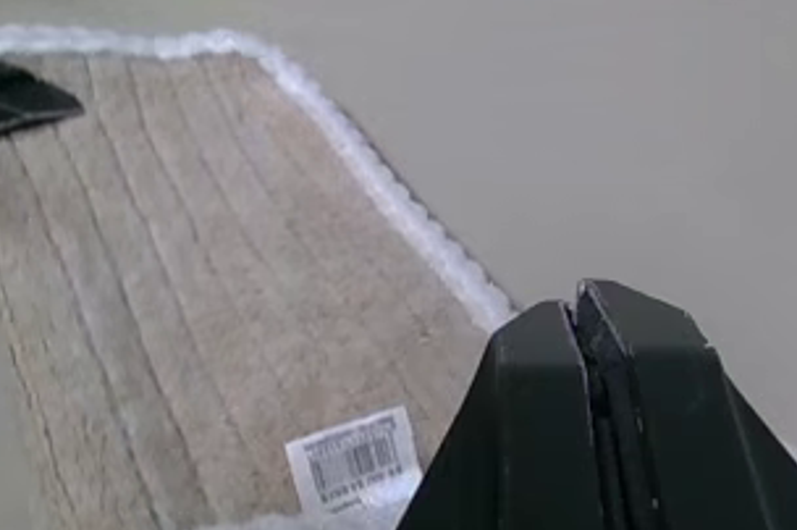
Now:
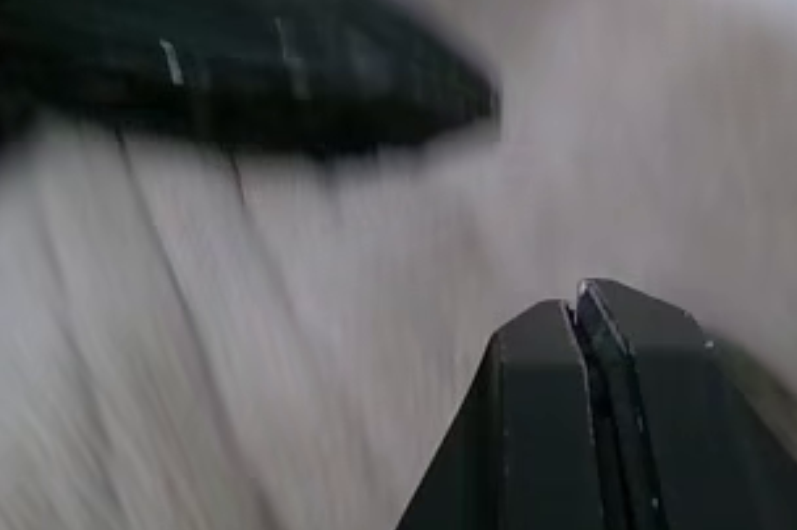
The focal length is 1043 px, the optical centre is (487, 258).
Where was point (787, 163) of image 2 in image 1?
hidden
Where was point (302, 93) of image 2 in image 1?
moved
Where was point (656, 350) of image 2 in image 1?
on the gripper
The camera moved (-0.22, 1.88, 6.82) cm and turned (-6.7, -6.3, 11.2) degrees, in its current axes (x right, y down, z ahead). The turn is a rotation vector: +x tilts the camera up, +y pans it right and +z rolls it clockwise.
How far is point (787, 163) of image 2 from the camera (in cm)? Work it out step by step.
Match in image 1: hidden, so can't triangulate
Estimated depth ≈ 11.3 cm
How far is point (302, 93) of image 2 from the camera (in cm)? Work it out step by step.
Match in image 1: it moved, so can't triangulate
Estimated depth ≈ 12.9 cm
